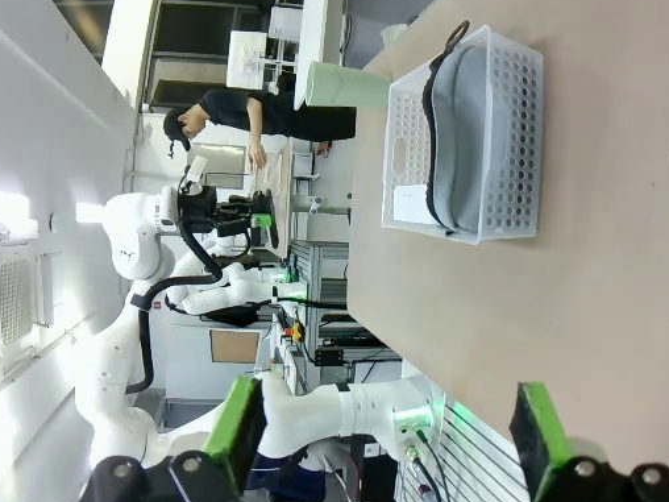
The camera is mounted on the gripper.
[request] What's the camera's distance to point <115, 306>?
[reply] 511.5 centimetres
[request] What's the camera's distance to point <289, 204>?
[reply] 233.0 centimetres
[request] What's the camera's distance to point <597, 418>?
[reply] 34.2 centimetres
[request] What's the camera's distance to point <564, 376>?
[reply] 39.3 centimetres
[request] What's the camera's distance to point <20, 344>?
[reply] 261.2 centimetres
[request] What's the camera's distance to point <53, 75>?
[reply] 276.9 centimetres
